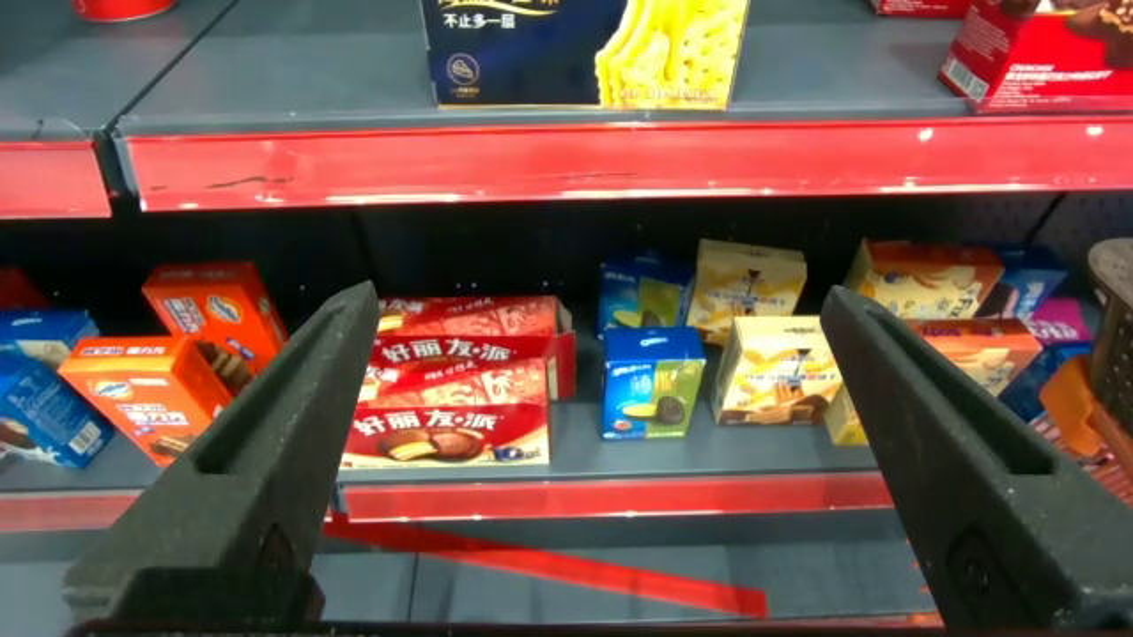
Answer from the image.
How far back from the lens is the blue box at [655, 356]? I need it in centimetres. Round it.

57

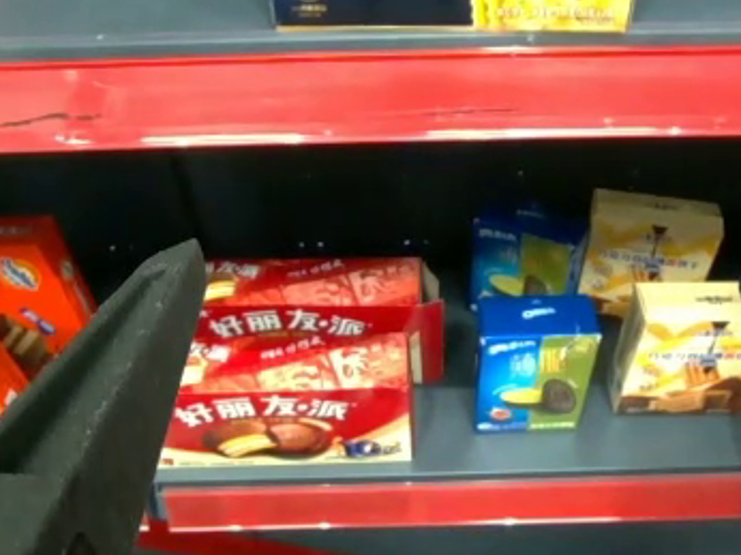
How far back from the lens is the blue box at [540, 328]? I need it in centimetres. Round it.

57

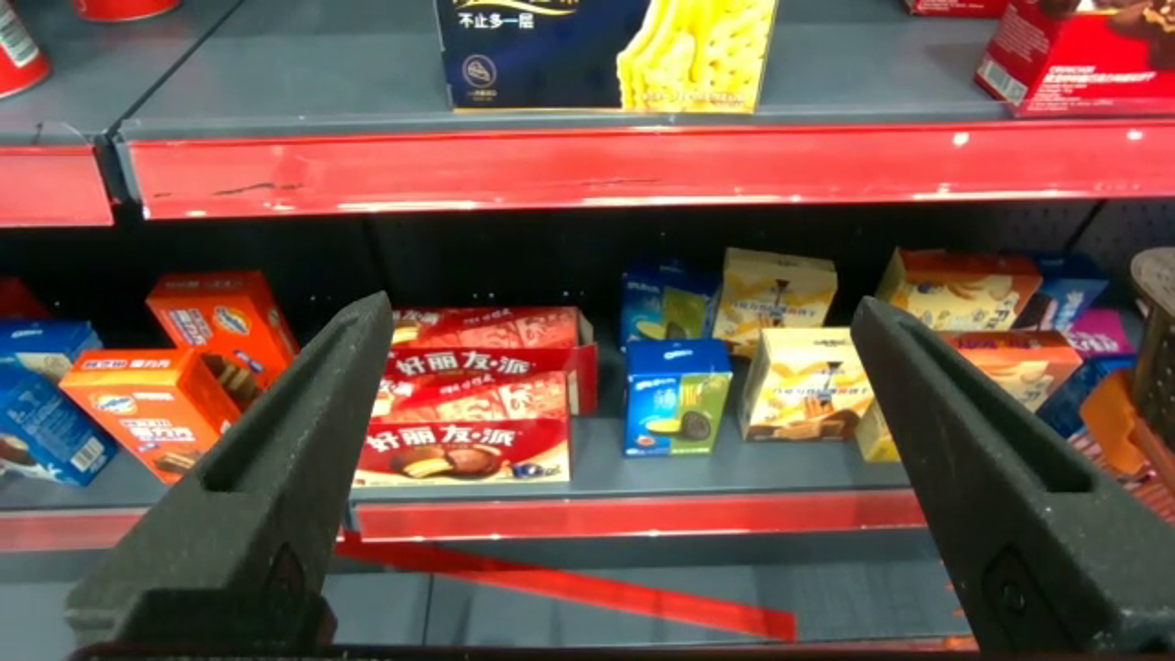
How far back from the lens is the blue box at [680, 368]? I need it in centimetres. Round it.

57

